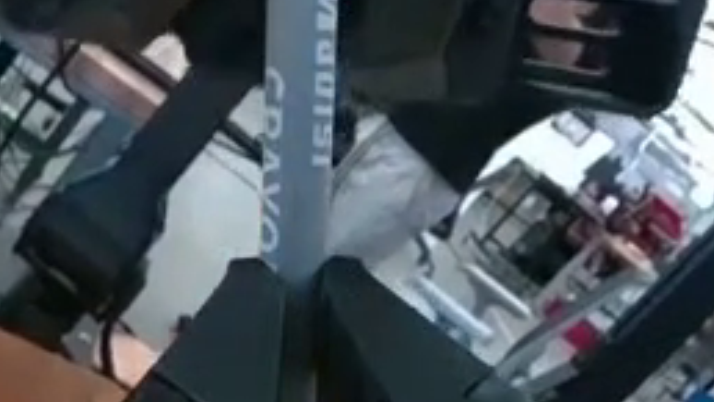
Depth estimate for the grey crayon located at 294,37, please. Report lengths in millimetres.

It's roughly 99 mm from the lens.

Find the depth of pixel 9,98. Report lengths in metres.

Roughly 2.79 m from the viewpoint.

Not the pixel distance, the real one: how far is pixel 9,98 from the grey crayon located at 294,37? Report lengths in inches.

Somewhere around 115 in.

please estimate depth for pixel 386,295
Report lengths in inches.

I'd estimate 4 in.

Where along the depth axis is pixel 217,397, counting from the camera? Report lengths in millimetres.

Somewhere near 70 mm.

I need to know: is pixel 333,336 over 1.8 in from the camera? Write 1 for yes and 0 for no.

1

